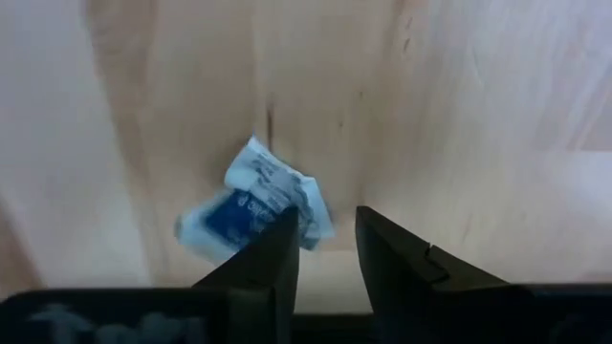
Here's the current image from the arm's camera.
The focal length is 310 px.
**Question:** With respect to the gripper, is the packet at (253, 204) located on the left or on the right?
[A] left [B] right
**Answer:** A

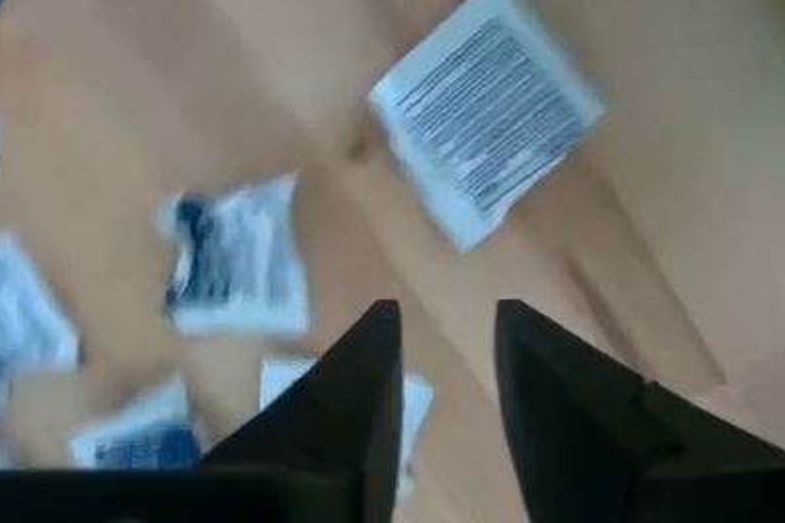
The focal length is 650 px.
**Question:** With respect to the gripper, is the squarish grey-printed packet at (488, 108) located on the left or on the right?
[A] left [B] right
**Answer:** B

